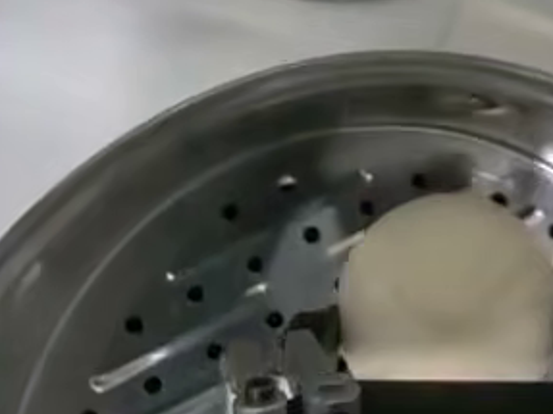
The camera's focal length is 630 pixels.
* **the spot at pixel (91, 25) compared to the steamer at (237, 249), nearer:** the steamer at (237, 249)
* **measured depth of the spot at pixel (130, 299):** 25.8 centimeters
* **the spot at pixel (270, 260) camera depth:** 26.5 centimeters
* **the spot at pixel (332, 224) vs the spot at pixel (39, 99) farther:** the spot at pixel (39, 99)
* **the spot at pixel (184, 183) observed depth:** 25.6 centimeters
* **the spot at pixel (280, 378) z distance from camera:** 16.0 centimeters
